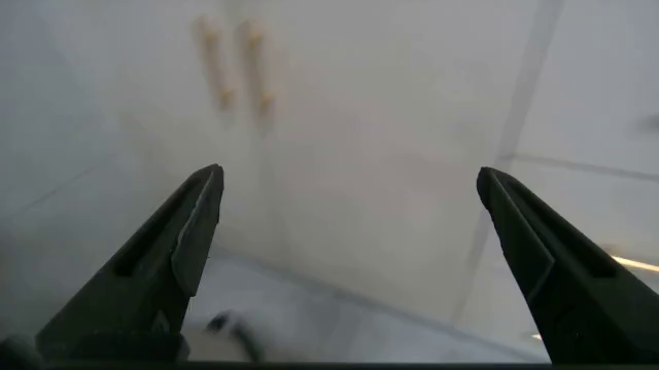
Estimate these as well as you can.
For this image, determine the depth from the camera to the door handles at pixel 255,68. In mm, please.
It's 518 mm away.

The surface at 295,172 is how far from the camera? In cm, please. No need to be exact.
The surface at 295,172 sits about 64 cm away.

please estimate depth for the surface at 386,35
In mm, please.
413 mm, roughly.

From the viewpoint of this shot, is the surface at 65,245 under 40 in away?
yes

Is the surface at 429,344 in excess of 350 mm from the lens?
yes

